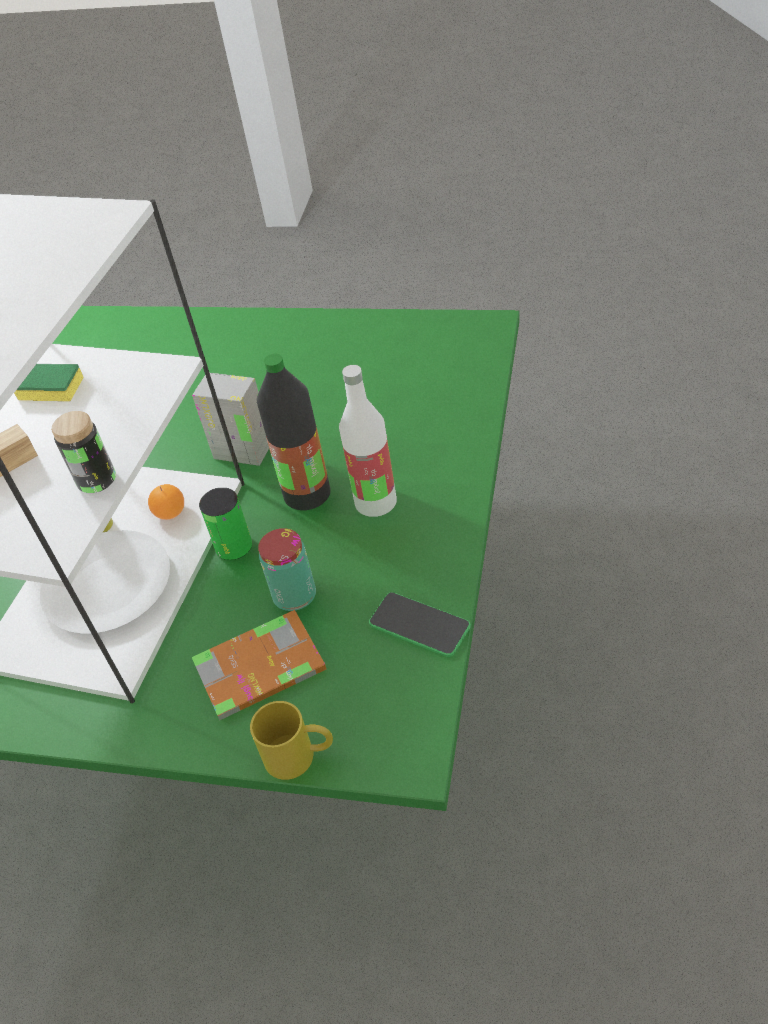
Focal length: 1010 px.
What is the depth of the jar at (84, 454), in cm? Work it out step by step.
True size ≈ 12.1 cm
Edges: (66, 413), (100, 490)
Size in pixels = sqrt((100 - 66)^2 + (490 - 413)^2) = 84 px
Depth = focal length * true size / size in pixels = 1010 * 12.1 / 84 = 145.5 cm
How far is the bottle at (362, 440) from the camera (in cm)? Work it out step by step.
True size ≈ 7.5 cm
Edges: (342, 444), (386, 436)
Size in pixels = sqrt((386 - 342)^2 + (444 - 436)^2) = 45 px
Depth = focal length * true size / size in pixels = 1010 * 7.5 / 45 = 168.3 cm
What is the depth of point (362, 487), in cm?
174.1
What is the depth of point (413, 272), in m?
3.45
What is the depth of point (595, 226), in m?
3.51
